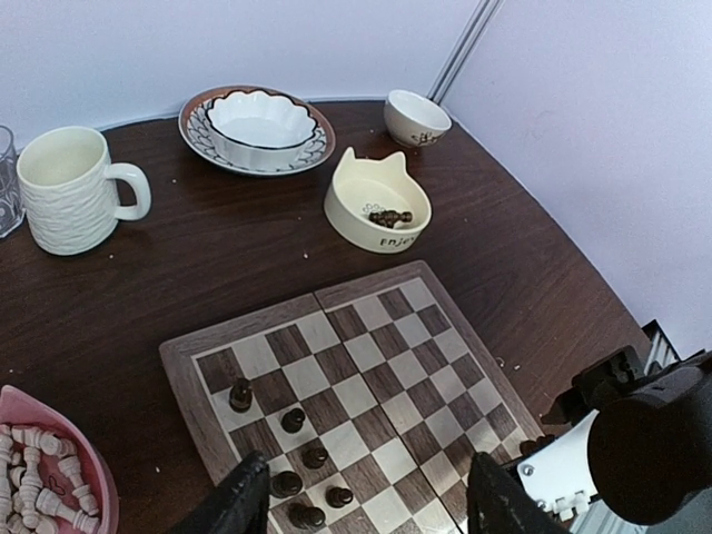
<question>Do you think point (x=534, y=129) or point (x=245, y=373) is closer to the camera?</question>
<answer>Point (x=245, y=373), it seems.</answer>
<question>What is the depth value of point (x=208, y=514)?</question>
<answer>Roughly 0.061 m.</answer>
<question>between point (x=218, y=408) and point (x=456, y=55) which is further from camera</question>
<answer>Point (x=456, y=55) is more distant.</answer>
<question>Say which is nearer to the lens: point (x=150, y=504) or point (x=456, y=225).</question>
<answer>Point (x=150, y=504) is nearer the lens.</answer>
